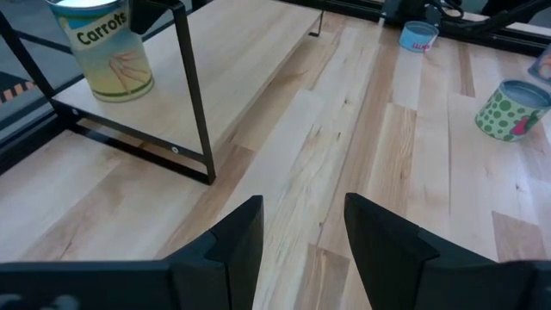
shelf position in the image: (x=250, y=64)
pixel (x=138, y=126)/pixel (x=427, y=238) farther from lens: pixel (x=138, y=126)
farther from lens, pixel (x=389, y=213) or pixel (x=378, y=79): pixel (x=378, y=79)
